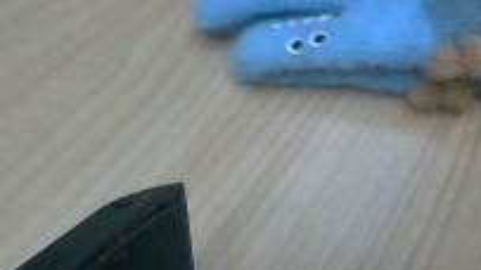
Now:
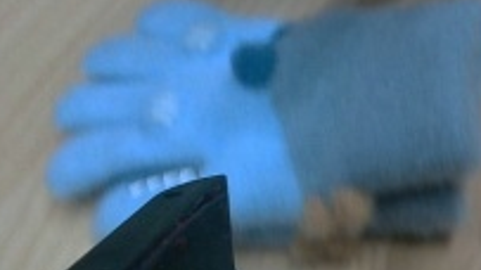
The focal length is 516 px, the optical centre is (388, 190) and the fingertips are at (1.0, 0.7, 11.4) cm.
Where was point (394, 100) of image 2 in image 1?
out of view
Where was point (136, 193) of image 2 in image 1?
[278, 31]
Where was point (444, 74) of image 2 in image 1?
out of view
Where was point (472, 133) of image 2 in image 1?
out of view
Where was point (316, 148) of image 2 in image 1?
out of view
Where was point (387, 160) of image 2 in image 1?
out of view
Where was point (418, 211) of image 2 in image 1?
out of view
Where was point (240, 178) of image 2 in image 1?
[377, 22]
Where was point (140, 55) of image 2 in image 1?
out of view
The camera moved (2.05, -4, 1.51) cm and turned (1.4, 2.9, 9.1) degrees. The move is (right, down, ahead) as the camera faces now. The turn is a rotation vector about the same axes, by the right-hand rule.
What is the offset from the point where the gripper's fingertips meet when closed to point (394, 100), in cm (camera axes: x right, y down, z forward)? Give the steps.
Same point in image 1: out of view, so can't triangulate
Depth ~ 12.6 cm
Right of the camera = (x - centre x) * depth / focal length = (394 - 388) * 12.6 / 516 = 0.1 cm
Down from the camera = (y - centre y) * depth / focal length = (100 - 190) * 12.6 / 516 = -2.2 cm
From the fingertips = (right, down, depth) - fingertips = (0.1, -2.2, 12.6) - (1.0, 0.7, 11.4) = (-0.9, -2.9, 1.2) cm
Would closing now pinch that exact spot? no
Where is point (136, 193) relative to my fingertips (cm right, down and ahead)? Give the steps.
Same point in image 1: (278, 31)
Lens distortion: small
With the camera's turn undone = (278, 31) rotated by (-1.4, -2.9, -9.1) degrees = (228, 64)
Disparity in y = 64 - 193 = -129 px
Pixels from centre = 64 - 190 = -126 px
Depth = (focal length * move down - pixels from centre * move ahead) / disparity = (516 * (-4) - (-126) * 1.51) / (-129) = (-2064 - (-190.26)) / (-129) = -1873.74 / (-129) = 14.5 cm
Right of the camera = (x - centre x) * depth / focal length = (136 - 388) * 14.5 / 516 = -7.1 cm
Down from the camera = (y - centre y) * depth / focal length = (193 - 190) * 14.5 / 516 = 0.1 cm
From the fingertips = (right, down, depth) - fingertips = (-7.1, 0.1, 14.5) - (1.0, 0.7, 11.4) = (-8.1, -0.6, 3.1) cm
Would closing now pinch that exact spot? no
